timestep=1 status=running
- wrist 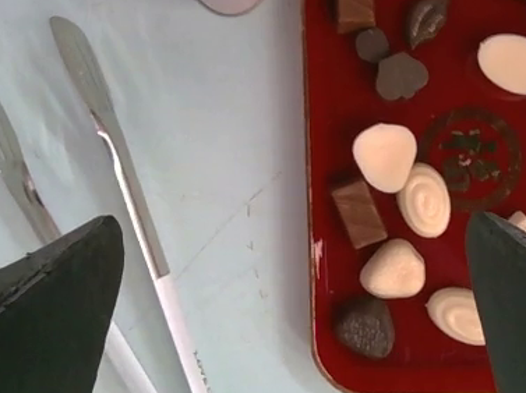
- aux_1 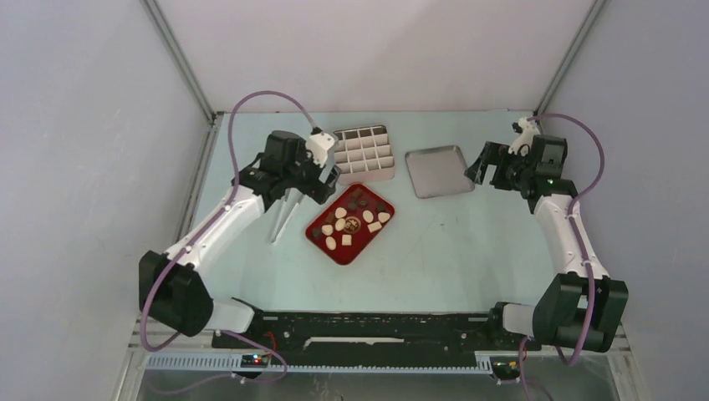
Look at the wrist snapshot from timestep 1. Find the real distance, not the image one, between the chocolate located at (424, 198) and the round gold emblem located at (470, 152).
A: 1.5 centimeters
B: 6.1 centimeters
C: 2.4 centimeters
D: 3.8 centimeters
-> D: 3.8 centimeters
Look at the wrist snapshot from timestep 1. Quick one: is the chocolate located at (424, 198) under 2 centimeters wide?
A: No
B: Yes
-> A: No
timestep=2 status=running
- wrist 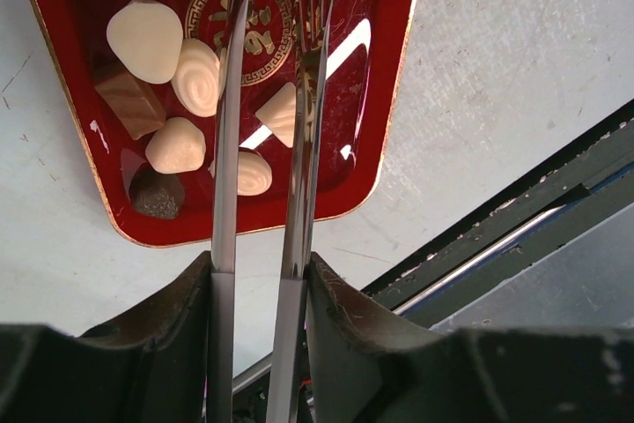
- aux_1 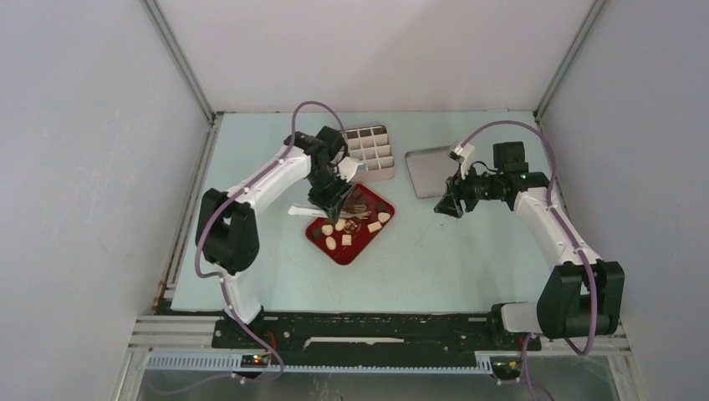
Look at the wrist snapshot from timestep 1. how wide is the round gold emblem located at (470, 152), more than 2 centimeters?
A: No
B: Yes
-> B: Yes
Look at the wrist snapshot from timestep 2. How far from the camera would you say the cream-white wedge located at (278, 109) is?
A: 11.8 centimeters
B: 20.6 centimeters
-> B: 20.6 centimeters
